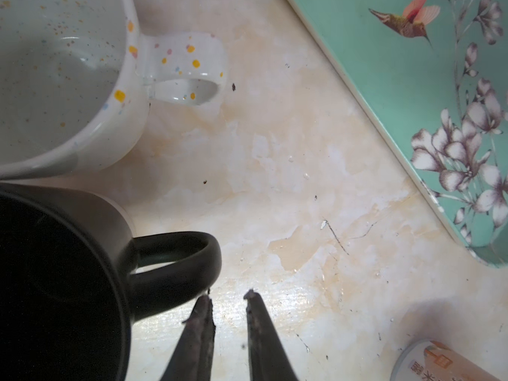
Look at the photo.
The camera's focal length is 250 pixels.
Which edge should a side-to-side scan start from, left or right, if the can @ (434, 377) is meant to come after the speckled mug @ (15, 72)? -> Left
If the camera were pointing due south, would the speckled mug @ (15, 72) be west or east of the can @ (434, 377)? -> East
